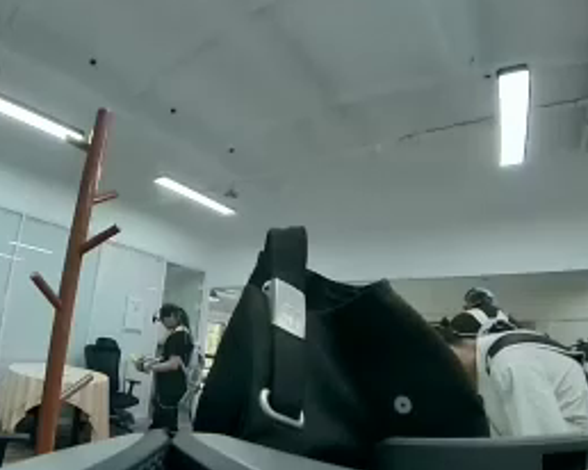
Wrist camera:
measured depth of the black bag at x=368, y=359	6 inches
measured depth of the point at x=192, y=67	122 inches
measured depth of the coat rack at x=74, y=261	20 inches
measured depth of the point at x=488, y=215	175 inches
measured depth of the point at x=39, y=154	127 inches
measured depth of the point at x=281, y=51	120 inches
